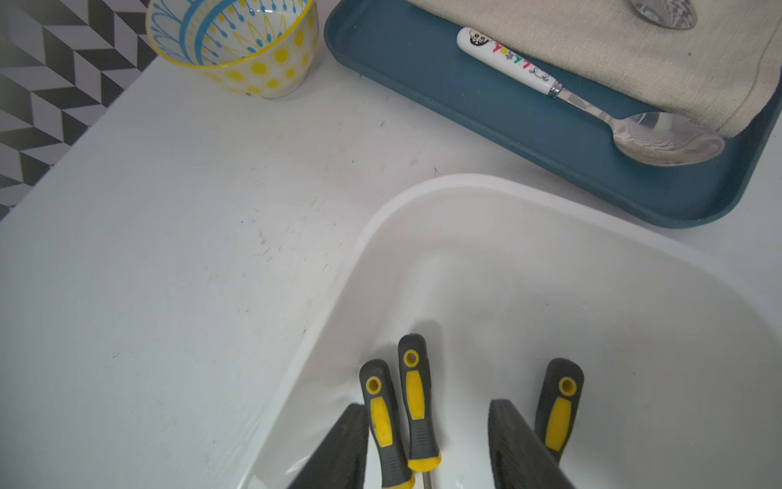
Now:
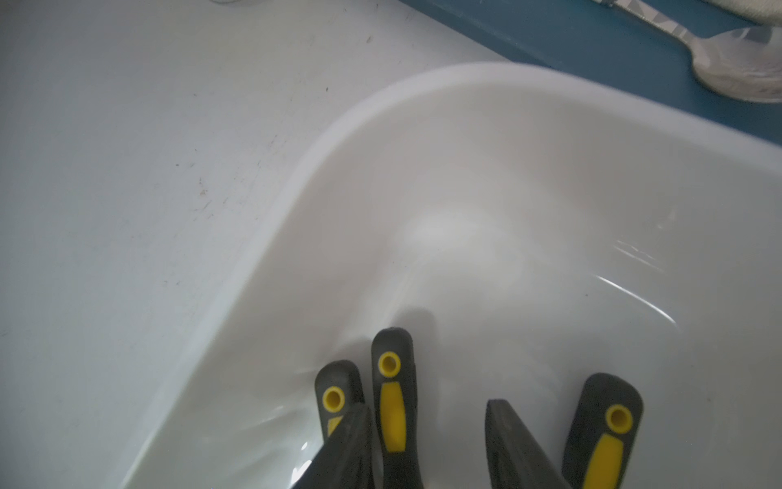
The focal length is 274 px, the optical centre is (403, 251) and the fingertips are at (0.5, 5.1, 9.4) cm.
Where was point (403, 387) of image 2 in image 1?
[421, 374]
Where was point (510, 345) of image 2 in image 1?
[495, 340]
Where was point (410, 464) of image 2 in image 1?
[428, 427]
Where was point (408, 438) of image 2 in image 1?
[426, 409]
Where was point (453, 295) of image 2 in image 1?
[453, 307]
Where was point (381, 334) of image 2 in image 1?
[404, 338]
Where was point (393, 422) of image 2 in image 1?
[414, 398]
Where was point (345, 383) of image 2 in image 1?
[381, 373]
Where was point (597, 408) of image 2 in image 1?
[554, 381]
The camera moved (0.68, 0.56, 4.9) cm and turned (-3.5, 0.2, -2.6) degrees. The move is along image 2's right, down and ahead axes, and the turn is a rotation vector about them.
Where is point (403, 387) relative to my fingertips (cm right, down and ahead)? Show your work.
In image 1: (421, 374)
Lens distortion: small, but non-square pixels can throw off triangulation
Depth by eye ≈ 10.2 cm
Right of the camera ≈ 0.0 cm
Down from the camera ≈ 4.7 cm
Offset = (right, down, depth) − fingertips = (0.0, 4.7, 10.2) − (0.5, 5.1, 9.4) = (-0.5, -0.4, 0.8) cm
Between the fingers? maybe
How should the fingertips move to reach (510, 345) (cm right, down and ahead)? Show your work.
In image 1: (495, 340)
Lens distortion: small
Without the rotation = (495, 340) rotated by (3.5, -0.2, 2.6) degrees = (489, 326)
Parallax in x = 489 − 510 = -21 px
Pixels from centre = 489 − 403 = 86 px
Depth = (focal length × move right − pixels from centre × move ahead) ÷ parallax = (274 × 0.68 − 86 × 4.9) ÷ (-21) = (186.32 − 421.4) ÷ (-21) = -235.08 ÷ (-21) = 11.2 cm
Right of the camera ≈ 4.3 cm
Down from the camera ≈ 3.6 cm
Offset = (right, down, depth) − fingertips = (4.3, 3.6, 11.2) − (0.5, 5.1, 9.4) = (3.8, -1.5, 1.8) cm
Between the fingers? no
